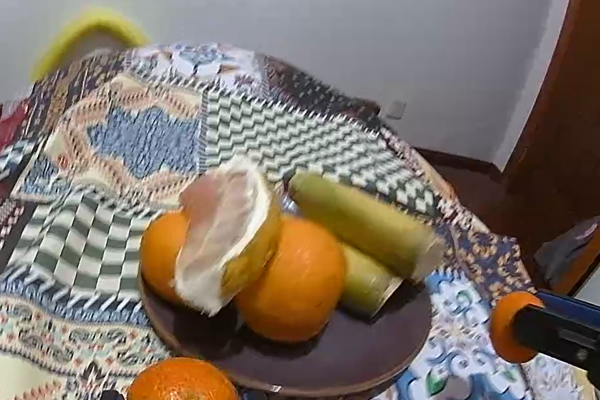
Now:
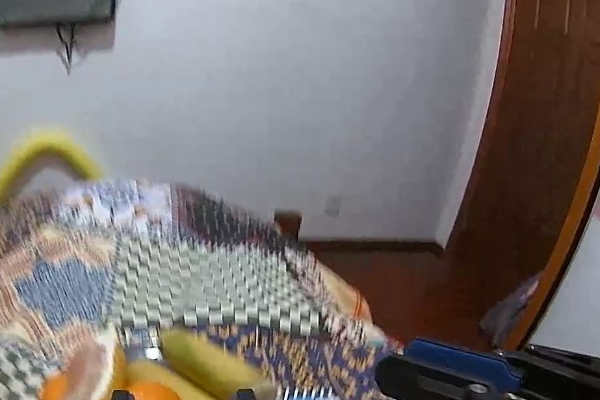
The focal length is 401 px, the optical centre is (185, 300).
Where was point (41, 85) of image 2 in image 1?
out of view
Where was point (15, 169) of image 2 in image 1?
[65, 46]
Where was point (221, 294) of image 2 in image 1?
[330, 157]
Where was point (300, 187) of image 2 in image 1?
[366, 86]
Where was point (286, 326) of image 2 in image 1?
[403, 198]
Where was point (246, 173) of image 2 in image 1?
[310, 65]
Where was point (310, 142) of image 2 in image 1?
[378, 42]
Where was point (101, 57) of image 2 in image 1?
out of view
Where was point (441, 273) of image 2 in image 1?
[497, 197]
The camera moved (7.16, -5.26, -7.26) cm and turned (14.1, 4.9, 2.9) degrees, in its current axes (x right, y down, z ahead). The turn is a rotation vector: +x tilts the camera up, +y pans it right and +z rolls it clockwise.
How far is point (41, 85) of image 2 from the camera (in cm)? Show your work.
Match in image 1: out of view, so can't triangulate
Depth: about 116.9 cm
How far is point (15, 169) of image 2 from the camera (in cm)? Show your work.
Match in image 1: (65, 46)
Lens distortion: too large to triangulate
Depth: about 130.5 cm
